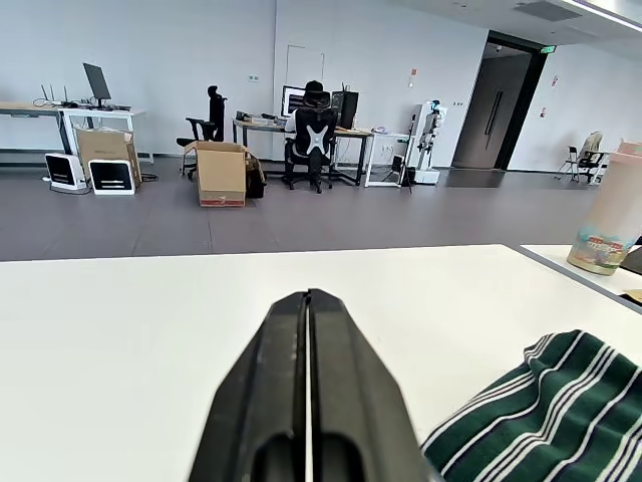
Query: the depth at point [584, 436]?
Result: Its depth is about 220 millimeters.
Query: the depth at point [294, 256]?
Result: Its depth is about 490 millimeters.
Query: the depth at point [483, 462]?
Result: Its depth is about 207 millimeters.
Query: the depth at point [362, 363]?
Result: Its depth is about 66 millimeters.
Query: the depth at point [117, 385]?
Result: Its depth is about 256 millimeters.
Query: the depth at point [629, 362]?
Result: Its depth is about 253 millimeters.
